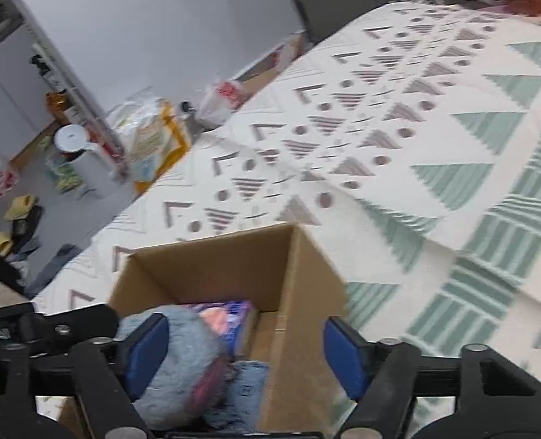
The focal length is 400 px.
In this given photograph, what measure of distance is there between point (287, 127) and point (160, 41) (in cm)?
101.2

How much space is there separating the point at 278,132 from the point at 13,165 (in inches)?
89.08

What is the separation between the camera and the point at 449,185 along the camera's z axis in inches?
12.82

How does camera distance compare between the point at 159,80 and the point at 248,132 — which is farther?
the point at 159,80

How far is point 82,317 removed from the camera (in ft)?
0.479

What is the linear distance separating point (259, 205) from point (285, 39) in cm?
136.4

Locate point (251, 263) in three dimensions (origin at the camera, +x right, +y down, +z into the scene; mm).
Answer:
(-13, 30, 279)

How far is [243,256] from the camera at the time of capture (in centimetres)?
27.6

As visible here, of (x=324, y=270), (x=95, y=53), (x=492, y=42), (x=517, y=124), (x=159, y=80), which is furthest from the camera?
(x=159, y=80)

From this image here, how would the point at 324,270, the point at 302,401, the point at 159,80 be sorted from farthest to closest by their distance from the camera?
the point at 159,80, the point at 324,270, the point at 302,401

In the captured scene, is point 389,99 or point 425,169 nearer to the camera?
point 425,169

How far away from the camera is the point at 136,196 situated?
135.3 centimetres

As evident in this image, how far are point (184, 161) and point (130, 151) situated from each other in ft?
2.496

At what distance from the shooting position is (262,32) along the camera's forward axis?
1483 millimetres

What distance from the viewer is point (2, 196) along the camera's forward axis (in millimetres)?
1961

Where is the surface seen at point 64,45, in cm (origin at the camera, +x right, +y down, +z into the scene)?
(-65.1, -56.4, 107.3)

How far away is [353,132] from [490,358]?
37.3 cm

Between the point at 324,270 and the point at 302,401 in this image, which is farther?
the point at 324,270

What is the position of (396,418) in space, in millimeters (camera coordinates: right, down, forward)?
(23, 35, 62)

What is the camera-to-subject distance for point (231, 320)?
0.297 meters

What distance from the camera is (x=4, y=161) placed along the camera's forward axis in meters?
1.986

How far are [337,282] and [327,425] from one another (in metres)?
0.094

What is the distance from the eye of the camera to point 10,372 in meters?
0.067
